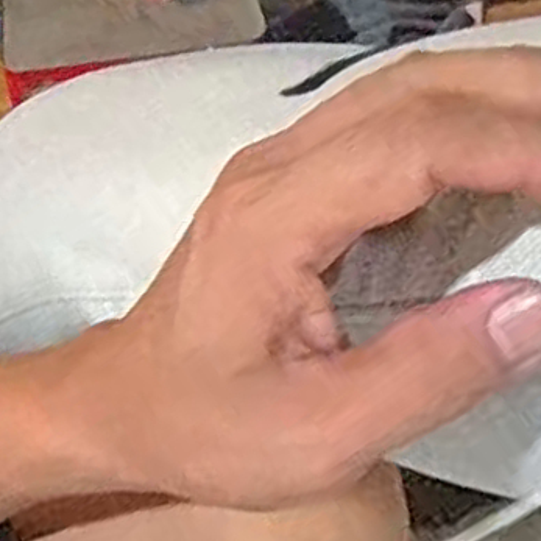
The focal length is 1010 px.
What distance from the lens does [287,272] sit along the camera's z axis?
0.229 metres

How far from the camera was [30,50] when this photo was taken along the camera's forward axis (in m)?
0.879

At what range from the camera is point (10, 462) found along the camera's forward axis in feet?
0.944

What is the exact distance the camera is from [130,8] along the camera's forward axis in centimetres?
90.2

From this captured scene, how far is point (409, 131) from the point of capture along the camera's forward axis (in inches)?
8.45

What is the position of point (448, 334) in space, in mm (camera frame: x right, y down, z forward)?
(38, 13, 226)

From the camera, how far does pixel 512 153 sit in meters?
0.214

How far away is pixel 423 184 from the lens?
217 millimetres

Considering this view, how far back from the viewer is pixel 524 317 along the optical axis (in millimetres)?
225

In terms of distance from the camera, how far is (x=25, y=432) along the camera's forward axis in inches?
11.22
